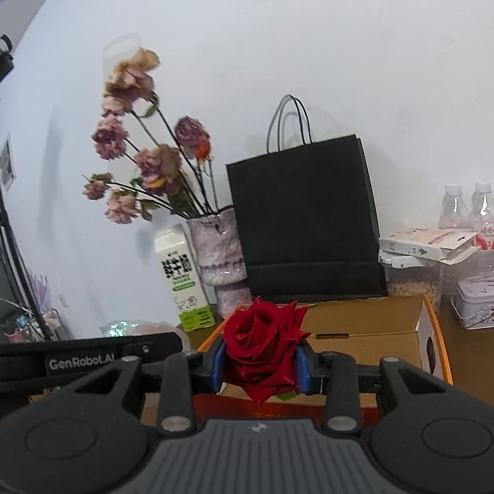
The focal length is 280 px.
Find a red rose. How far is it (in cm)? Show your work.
Pixel: (262, 336)
Opposite edges: (223, 339), (293, 357)
Size in the image = √((293 − 223)² + (357 − 339)²) = 72 px
Physical size ≈ 3.0 cm
Distance from the camera = focal length × physical size / size in the image = 280 × 3.0 / 72 = 11.7 cm
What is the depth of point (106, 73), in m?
0.650
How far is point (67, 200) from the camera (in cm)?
97.3
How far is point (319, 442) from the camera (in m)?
0.050
